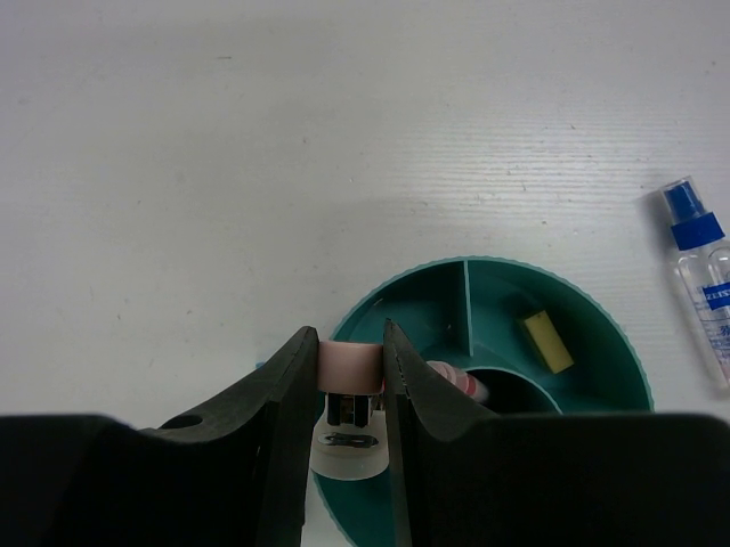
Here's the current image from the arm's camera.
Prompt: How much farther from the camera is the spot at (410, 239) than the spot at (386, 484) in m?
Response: About 0.049 meters.

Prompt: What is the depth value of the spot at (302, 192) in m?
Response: About 0.299 meters.

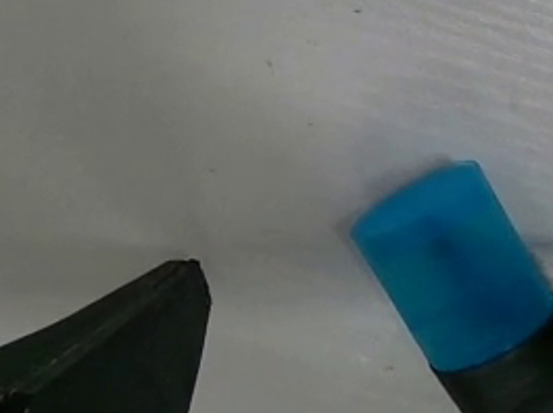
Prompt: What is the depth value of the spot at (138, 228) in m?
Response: About 0.158 meters.

